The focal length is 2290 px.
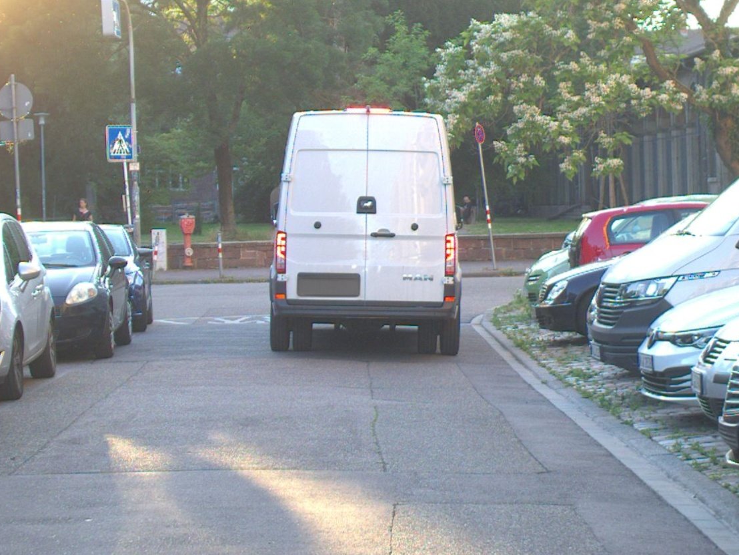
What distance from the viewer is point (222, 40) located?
239 ft

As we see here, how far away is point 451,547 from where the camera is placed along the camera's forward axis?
33.8ft

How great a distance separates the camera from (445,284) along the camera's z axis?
23482mm

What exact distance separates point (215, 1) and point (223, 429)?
64794 millimetres

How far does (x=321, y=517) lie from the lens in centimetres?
1127

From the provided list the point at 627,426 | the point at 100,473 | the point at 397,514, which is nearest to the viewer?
the point at 397,514

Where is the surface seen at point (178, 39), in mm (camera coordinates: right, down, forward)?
(-5766, -7134, 68863)

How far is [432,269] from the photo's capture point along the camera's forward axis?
2347cm

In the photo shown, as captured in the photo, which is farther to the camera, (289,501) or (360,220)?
(360,220)

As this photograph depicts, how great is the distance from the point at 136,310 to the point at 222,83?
141 ft

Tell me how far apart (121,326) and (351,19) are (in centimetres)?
4856

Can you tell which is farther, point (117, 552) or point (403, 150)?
point (403, 150)

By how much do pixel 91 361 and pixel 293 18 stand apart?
45976 mm

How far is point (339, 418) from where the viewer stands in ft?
54.3

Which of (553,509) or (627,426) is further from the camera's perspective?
(627,426)

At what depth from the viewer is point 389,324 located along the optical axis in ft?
80.6

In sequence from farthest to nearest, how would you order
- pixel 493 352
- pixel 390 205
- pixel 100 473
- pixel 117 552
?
1. pixel 493 352
2. pixel 390 205
3. pixel 100 473
4. pixel 117 552

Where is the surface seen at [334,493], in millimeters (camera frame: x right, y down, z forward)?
(-187, 1147, 12271)

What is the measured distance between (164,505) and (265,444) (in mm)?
2923

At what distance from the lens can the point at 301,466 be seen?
13406 mm

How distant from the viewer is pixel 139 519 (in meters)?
11.2

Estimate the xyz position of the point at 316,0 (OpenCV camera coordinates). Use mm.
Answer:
(-1590, -8286, 68748)

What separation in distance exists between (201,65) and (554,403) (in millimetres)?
58161
